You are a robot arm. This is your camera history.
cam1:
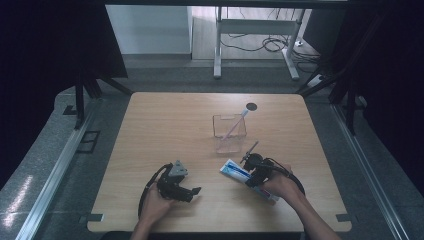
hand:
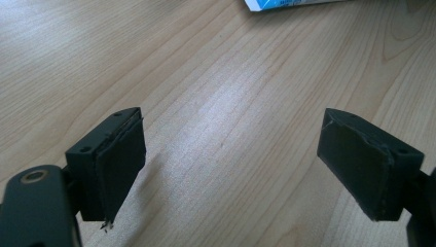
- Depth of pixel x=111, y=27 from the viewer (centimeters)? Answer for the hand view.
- 15.9 cm
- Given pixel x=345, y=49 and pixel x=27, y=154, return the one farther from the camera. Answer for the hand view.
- pixel x=345, y=49
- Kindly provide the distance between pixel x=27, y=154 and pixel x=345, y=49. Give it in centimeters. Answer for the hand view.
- 21.4 cm
